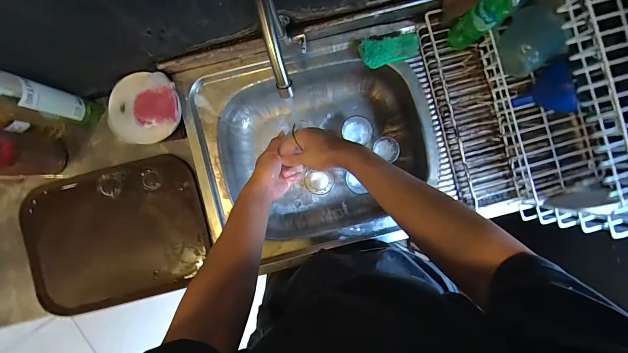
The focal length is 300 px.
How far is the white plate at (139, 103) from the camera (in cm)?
63.0
